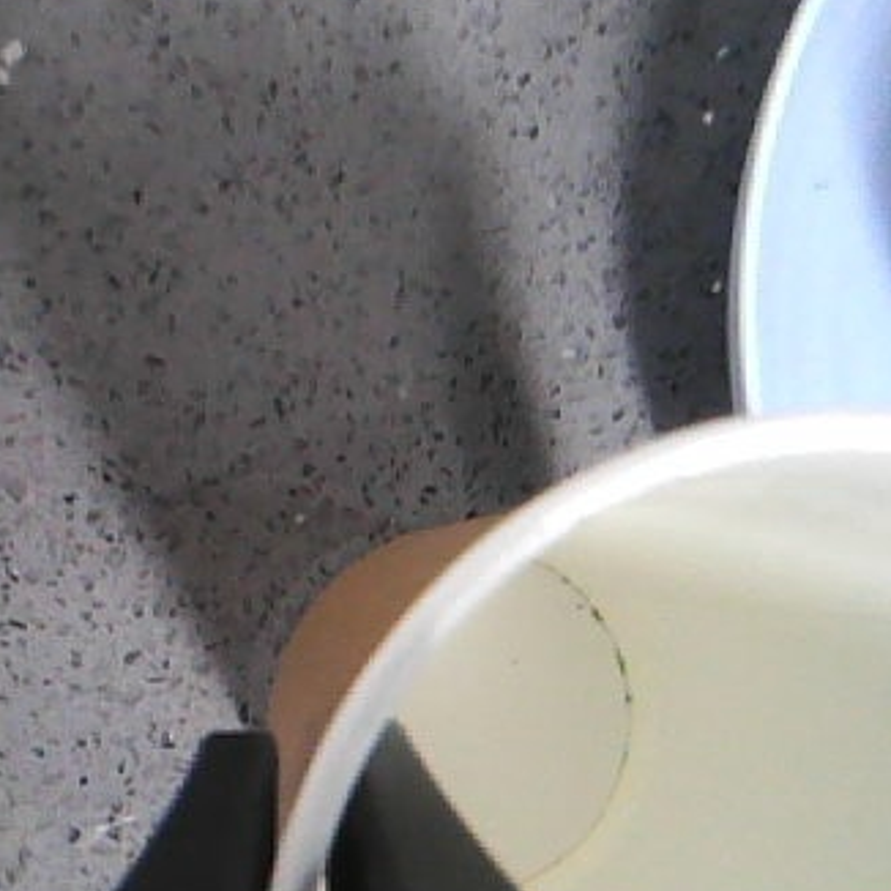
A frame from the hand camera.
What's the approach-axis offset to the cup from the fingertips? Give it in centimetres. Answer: It's 4.0 centimeters.
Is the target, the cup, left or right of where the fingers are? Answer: Pretty sure it's right.
